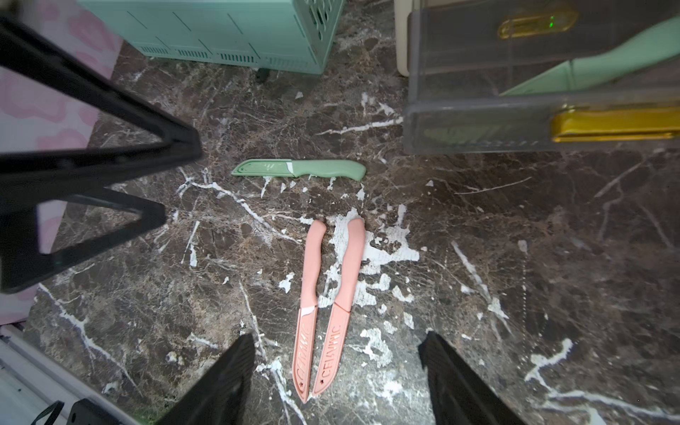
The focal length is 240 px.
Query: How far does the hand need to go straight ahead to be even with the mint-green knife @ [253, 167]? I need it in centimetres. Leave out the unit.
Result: 22.8
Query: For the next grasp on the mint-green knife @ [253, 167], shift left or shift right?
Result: left
